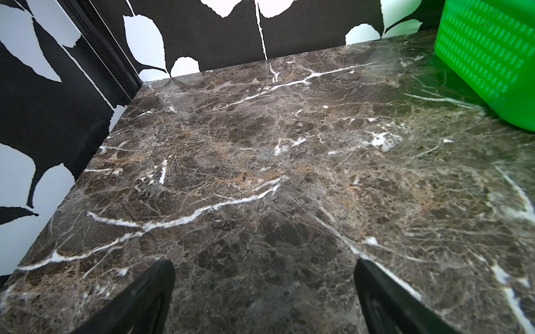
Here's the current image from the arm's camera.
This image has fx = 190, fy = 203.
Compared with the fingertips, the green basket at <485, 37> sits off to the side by 24.2 centimetres right.
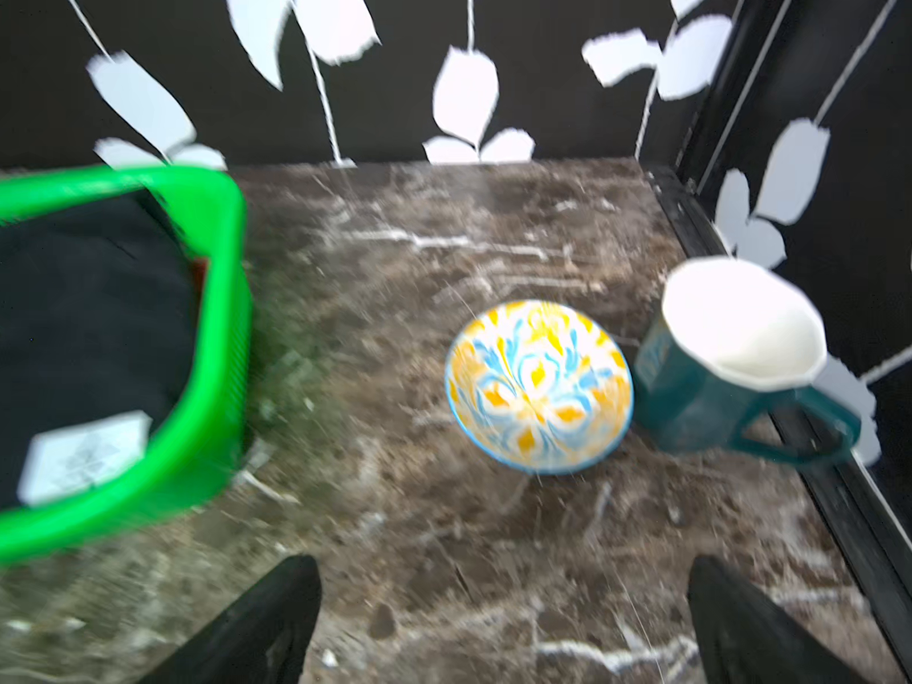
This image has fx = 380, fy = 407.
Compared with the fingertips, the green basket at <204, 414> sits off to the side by 14.6 centimetres left.
